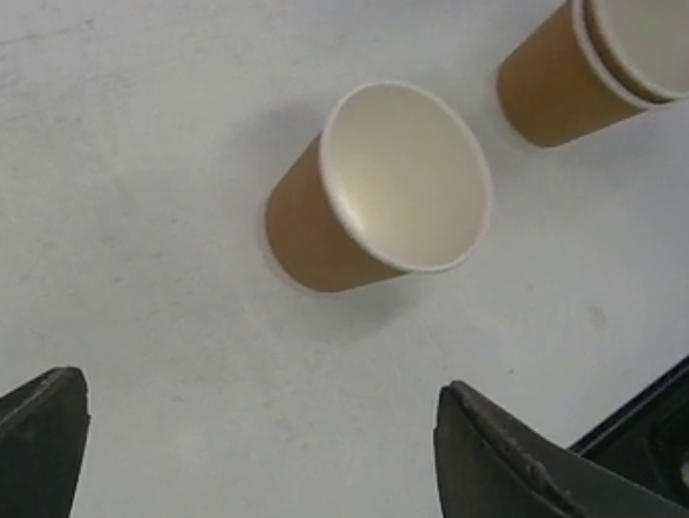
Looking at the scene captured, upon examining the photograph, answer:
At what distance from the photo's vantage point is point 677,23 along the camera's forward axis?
460 millimetres

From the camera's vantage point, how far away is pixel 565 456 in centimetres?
10.4

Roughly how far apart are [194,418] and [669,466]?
0.310 meters

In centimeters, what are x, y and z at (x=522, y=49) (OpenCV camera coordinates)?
(10.7, -12.6, 49.5)

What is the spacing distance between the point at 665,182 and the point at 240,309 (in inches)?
14.04

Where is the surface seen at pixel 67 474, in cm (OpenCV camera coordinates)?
(-4.9, 3.8, 13.4)

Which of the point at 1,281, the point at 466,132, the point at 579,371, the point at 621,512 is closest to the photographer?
the point at 621,512

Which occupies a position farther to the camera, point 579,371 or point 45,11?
point 579,371

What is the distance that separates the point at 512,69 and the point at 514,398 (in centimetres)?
20.0

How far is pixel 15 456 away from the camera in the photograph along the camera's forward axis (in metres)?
0.107

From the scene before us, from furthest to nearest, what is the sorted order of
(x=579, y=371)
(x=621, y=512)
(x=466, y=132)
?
(x=579, y=371) > (x=466, y=132) > (x=621, y=512)

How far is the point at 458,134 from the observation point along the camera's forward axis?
36.9 cm

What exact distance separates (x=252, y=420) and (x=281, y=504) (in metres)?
0.042

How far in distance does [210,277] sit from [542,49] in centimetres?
23.6

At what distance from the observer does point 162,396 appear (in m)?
0.354

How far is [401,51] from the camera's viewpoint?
49.2cm

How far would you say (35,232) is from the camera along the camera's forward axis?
0.345m

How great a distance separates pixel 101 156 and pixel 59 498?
26.9 cm

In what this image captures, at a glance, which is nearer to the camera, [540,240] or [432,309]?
[432,309]

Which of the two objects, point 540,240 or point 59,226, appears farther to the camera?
point 540,240

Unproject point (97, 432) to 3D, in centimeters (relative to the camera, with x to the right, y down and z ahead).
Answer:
(-10.8, 7.5, 33.5)

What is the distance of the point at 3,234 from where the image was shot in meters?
0.338

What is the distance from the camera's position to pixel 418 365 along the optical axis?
17.03 inches
